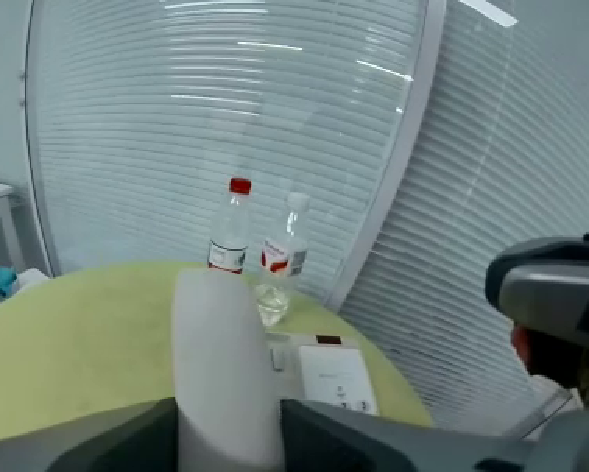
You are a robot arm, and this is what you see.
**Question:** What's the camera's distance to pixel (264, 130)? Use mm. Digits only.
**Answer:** 488

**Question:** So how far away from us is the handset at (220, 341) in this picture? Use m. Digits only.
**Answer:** 0.093

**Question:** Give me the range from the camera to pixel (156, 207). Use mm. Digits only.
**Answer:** 568

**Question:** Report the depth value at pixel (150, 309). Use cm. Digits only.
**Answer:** 34.1

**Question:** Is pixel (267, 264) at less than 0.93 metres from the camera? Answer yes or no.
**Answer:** yes

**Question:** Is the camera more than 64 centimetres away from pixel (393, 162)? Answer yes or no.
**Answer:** no

